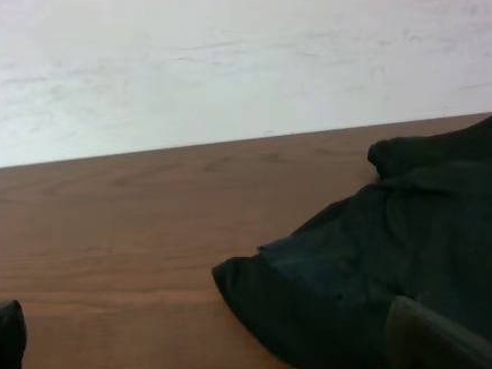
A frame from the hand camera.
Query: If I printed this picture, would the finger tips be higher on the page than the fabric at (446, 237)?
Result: no
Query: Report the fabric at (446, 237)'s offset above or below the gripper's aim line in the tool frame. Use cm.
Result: down by 7.8
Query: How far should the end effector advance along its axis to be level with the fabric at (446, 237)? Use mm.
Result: 175
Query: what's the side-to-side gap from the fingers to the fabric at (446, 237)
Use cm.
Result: right by 19.0
